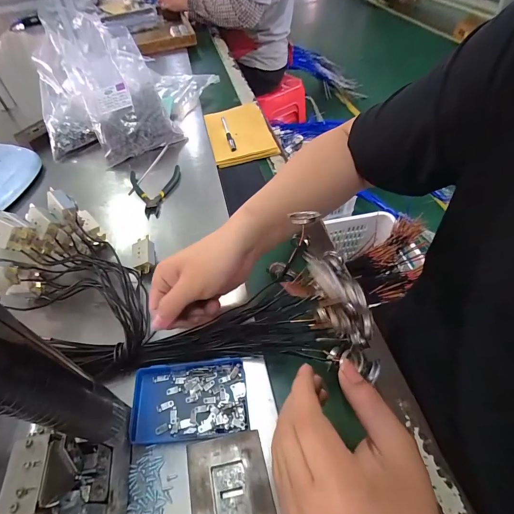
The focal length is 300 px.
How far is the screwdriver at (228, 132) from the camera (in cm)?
65.2
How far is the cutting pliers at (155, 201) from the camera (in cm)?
52.7
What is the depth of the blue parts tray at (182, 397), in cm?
30.9
